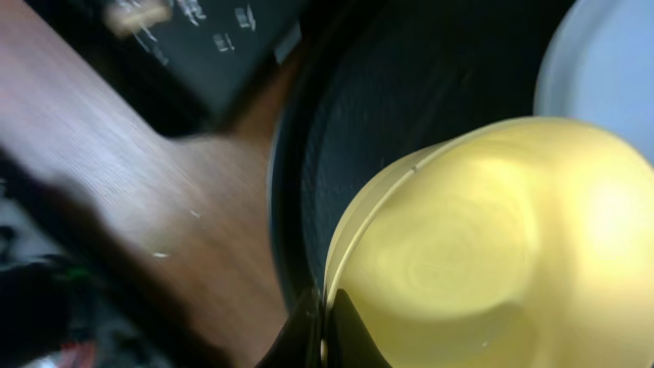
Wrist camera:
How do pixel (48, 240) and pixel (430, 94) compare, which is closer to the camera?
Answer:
Pixel (430, 94) is the nearer one.
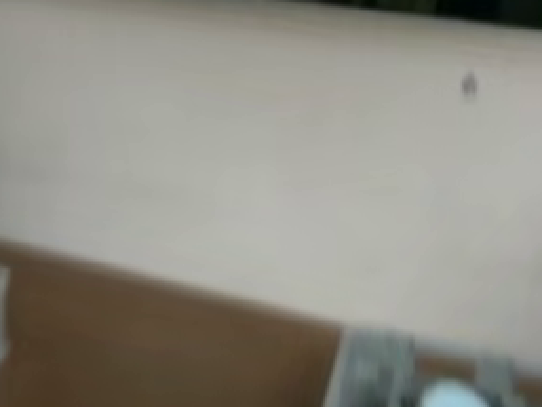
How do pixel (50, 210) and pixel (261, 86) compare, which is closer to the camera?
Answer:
Pixel (261, 86) is the nearer one.
